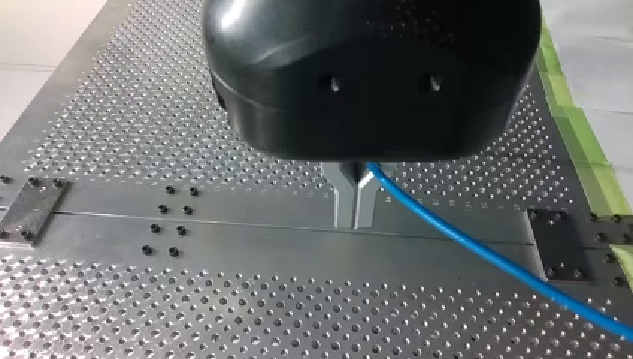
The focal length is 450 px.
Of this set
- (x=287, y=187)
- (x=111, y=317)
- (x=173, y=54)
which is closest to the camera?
(x=111, y=317)

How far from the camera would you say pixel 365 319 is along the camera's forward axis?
1.552ft

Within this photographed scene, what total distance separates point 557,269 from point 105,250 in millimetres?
507

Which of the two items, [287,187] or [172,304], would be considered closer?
[172,304]

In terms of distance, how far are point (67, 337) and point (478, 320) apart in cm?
41.3

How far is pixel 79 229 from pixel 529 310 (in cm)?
51.1

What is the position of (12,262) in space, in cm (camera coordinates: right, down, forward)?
(-34.2, 7.6, 50.3)

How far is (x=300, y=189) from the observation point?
582 mm

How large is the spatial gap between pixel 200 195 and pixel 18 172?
0.243 meters

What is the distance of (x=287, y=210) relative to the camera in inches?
22.04

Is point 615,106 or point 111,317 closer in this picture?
point 111,317

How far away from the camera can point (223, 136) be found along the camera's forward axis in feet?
2.112

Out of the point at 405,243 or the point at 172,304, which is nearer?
the point at 172,304

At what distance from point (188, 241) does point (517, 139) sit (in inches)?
18.54

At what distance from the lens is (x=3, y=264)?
19.73 inches

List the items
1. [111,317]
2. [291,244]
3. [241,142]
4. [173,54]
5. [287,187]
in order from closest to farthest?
[111,317], [291,244], [287,187], [241,142], [173,54]

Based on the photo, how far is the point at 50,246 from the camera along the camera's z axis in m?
0.518

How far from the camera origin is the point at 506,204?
0.574 meters

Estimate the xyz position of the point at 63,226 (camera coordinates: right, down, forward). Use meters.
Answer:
(-0.304, 0.039, 0.536)

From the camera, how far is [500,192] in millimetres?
588

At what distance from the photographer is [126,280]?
492 millimetres

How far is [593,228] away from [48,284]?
628 mm

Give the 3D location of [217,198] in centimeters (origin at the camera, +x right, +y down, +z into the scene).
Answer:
(-13.1, 0.6, 57.0)
